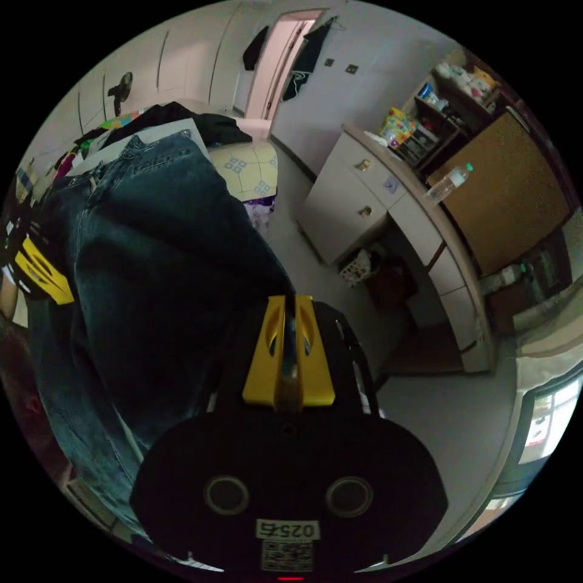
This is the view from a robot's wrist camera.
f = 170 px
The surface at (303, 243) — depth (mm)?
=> around 1211mm
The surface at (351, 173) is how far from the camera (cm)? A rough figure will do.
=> around 66cm
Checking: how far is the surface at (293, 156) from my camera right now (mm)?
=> around 1489mm
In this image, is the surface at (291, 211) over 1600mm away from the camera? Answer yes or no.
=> no
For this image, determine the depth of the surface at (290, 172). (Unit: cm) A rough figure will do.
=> around 143cm
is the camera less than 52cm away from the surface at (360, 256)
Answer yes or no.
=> no
